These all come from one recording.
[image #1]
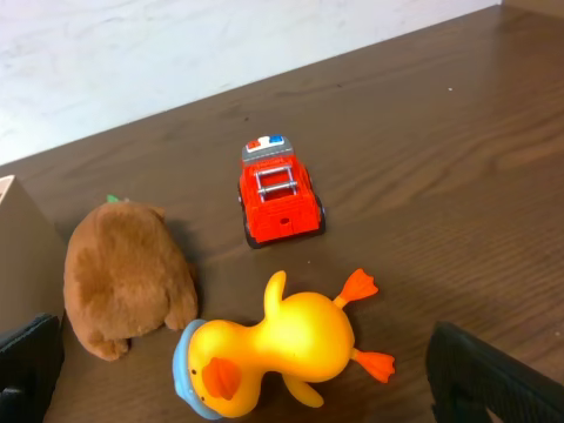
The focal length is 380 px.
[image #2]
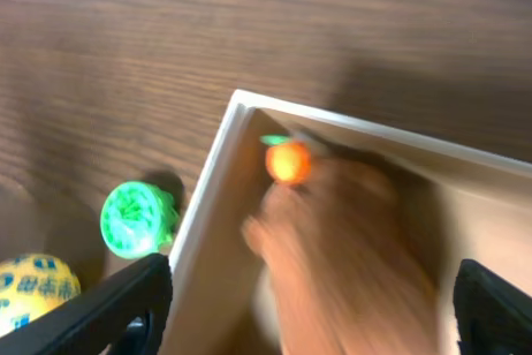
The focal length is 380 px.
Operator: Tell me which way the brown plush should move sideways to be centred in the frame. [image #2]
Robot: left
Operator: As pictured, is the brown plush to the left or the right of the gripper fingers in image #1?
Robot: left
